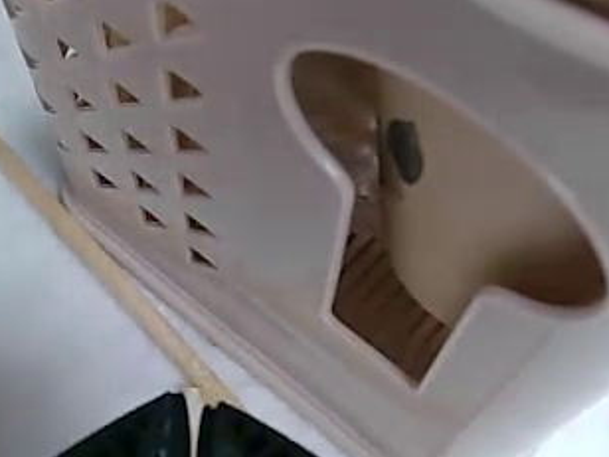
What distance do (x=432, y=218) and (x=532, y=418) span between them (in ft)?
0.154

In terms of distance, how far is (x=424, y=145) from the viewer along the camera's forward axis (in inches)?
4.80

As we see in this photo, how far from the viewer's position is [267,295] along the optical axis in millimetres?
185

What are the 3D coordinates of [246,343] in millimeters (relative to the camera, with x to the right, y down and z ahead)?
(-14, 28, 216)

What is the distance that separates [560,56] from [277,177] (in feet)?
0.216

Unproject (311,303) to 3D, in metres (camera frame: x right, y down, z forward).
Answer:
(0.001, 0.015, 0.173)

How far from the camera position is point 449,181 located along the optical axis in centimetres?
12.2

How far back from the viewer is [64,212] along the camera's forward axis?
0.238 m

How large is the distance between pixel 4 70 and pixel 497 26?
0.691ft

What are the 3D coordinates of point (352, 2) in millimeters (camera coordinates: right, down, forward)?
(5, -24, 100)

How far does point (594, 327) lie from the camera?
0.120 meters

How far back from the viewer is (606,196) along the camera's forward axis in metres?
0.096

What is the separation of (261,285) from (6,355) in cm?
7.9

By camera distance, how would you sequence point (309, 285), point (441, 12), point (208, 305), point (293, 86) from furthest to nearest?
1. point (208, 305)
2. point (309, 285)
3. point (293, 86)
4. point (441, 12)

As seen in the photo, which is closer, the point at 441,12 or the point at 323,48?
the point at 441,12

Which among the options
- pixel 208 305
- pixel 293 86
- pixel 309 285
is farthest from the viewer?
pixel 208 305

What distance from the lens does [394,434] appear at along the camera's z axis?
19.2 cm

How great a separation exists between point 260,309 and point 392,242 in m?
0.051

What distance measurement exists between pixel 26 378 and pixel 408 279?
0.371 ft

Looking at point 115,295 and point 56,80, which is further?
point 115,295

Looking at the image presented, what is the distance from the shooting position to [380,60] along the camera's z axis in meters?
0.104

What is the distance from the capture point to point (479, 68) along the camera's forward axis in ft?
0.306

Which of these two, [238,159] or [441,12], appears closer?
[441,12]
